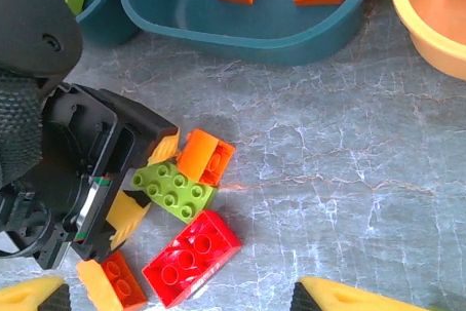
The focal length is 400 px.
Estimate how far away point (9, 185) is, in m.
0.17
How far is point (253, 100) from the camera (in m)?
0.28
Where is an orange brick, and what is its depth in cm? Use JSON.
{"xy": [116, 294], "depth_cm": 27.6}
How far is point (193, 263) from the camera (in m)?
0.26
